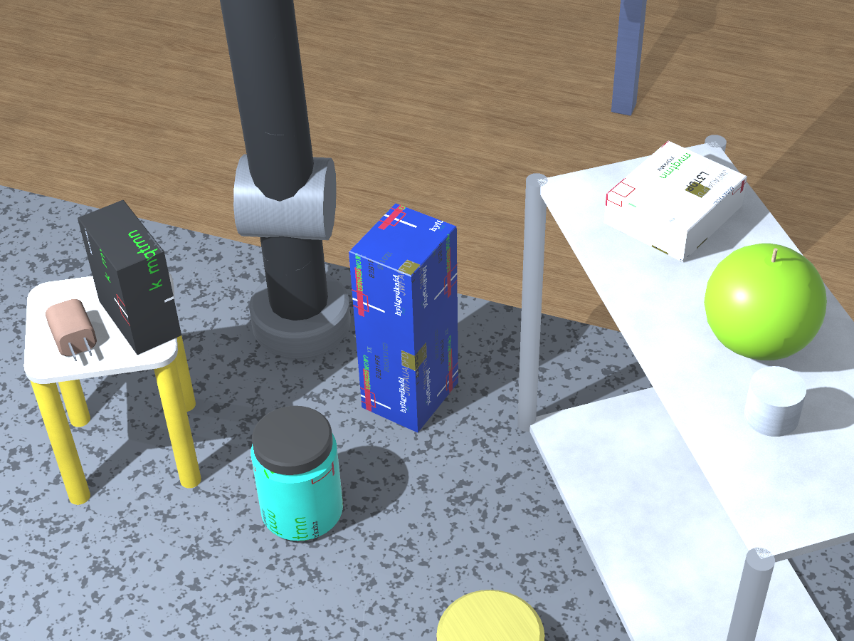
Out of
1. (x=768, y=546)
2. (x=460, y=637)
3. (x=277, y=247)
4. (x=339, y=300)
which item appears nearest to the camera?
(x=768, y=546)

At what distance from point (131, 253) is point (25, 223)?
1.584ft

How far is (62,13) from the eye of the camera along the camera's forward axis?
119.79 inches

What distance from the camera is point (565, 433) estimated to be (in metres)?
1.26

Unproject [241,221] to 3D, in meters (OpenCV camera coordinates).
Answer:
(-0.167, -0.089, 1.243)

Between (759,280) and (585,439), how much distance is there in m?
0.40

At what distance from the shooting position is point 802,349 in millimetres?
941

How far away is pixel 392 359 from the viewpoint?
4.021 feet

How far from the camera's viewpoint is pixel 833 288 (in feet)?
7.75

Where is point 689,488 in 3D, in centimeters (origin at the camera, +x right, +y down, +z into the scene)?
(23.1, 14.7, 121.4)

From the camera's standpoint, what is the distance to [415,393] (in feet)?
4.07

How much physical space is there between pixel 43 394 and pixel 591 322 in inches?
52.37

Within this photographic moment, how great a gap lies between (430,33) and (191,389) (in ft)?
5.94

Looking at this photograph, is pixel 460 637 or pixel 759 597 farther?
pixel 460 637

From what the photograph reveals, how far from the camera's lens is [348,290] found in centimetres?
141.8

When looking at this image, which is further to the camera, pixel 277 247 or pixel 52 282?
pixel 277 247

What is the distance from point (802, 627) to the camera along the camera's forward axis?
3.644 ft

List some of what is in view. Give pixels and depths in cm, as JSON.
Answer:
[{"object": "cylinder", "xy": [774, 401], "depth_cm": 87.0}]
